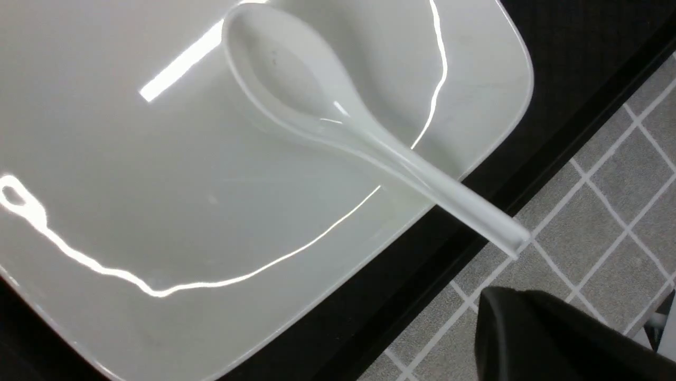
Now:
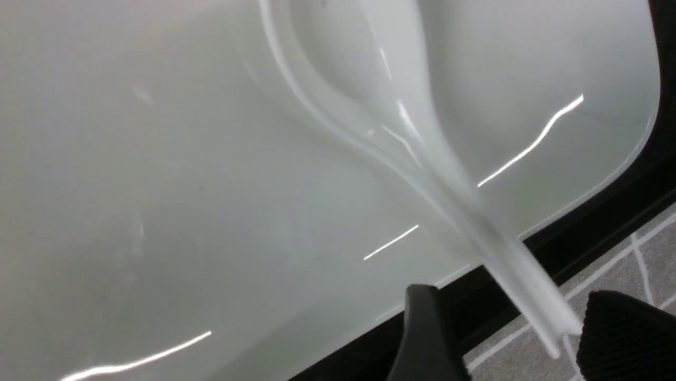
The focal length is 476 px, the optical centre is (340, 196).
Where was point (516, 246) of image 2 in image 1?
[453, 183]
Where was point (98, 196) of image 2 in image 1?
[169, 208]
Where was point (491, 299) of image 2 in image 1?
[464, 238]
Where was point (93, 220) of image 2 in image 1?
[168, 224]
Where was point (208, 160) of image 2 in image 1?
[231, 173]
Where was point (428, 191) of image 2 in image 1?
[384, 163]
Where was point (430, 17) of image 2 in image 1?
[356, 50]
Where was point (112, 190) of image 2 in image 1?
[176, 203]
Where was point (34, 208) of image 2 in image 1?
[133, 222]
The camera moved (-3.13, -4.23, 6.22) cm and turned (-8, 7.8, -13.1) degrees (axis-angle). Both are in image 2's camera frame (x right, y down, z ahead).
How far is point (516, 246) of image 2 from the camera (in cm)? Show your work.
Same point in image 1: (453, 183)
Lens distortion: small
With the camera's turn undone = (453, 183) rotated by (8, -7.8, 13.1) degrees = (395, 136)
Disparity in x = 395 - 516 = -121 px
Pixels from centre = 395 - 340 = 55 px
Depth = (focal length * move right - pixels from centre * move ahead) / disparity = (476 * (-3.13) - 55 * 6.22) / (-121) = (-1489.88 - 342.1) / (-121) = -1831.98 / (-121) = 15.1 cm
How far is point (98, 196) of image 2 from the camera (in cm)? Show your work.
Same point in image 1: (169, 208)
Lens distortion: small
With the camera's turn undone = (169, 208) rotated by (8, -7.8, 13.1) degrees = (99, 91)
Disparity in y = 91 - 196 = -105 px
Pixels from centre = 91 - 196 = -105 px
Depth = (focal length * move down - pixels from centre * move ahead) / disparity = (476 * (-4.23) - (-105) * 6.22) / (-105) = (-2013.48 - (-653.1)) / (-105) = -1360.38 / (-105) = 13.0 cm
